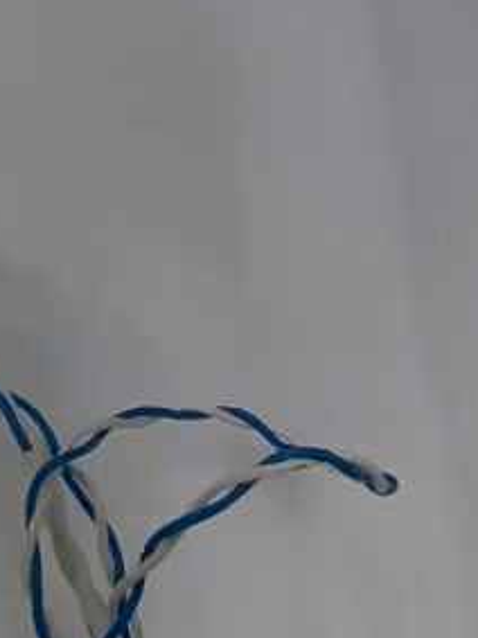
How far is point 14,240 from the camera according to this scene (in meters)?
0.12

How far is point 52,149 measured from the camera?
4.71 inches

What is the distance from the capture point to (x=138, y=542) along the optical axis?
0.435ft

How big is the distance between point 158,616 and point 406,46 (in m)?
0.09

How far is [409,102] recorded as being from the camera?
0.12 metres

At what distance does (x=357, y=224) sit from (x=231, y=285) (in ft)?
0.06

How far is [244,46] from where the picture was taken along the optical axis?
0.393 feet

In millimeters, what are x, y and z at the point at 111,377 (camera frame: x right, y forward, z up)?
(-18, 127, -9)

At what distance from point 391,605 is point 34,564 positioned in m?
0.06

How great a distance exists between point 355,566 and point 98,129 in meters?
0.07

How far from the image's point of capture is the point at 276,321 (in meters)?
0.13

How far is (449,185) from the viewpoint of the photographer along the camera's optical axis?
0.13 meters

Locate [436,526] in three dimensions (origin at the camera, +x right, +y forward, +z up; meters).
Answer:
(0.029, 0.137, -0.031)

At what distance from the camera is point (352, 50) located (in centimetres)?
12.2

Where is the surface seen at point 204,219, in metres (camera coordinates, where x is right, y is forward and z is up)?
(-0.005, 0.124, 0.013)

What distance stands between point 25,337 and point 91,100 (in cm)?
3.4

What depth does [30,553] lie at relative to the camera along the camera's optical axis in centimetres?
13.1
